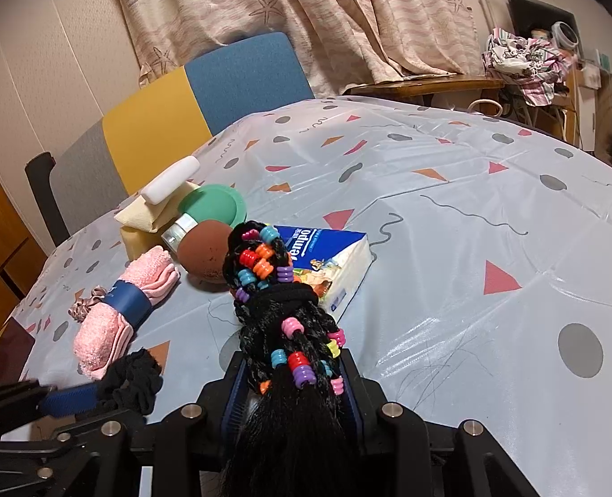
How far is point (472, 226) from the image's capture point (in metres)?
0.170

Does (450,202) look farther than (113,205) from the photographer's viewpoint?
No

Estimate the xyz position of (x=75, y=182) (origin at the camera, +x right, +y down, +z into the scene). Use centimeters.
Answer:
(-93.1, -31.5, 82.1)

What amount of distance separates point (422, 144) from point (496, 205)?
16.1 cm

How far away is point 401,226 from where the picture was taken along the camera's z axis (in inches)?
7.49

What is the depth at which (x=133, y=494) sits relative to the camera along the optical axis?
0.131ft

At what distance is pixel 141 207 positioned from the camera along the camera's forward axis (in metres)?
0.290

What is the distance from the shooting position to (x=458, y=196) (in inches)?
8.00

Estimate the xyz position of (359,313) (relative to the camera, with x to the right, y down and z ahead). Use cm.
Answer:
(2.9, 3.4, 14.2)

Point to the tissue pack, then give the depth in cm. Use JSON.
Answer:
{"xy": [329, 259], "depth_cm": 14.6}

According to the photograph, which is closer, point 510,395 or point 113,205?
point 510,395

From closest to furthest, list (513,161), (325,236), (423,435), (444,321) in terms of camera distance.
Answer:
(423,435)
(444,321)
(325,236)
(513,161)

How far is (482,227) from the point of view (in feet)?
0.544

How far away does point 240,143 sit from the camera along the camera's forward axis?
19.74 inches

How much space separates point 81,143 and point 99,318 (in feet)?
3.606

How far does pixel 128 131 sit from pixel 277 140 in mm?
750

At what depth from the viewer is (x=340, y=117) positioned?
471 millimetres

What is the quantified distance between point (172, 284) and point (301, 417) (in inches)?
7.62
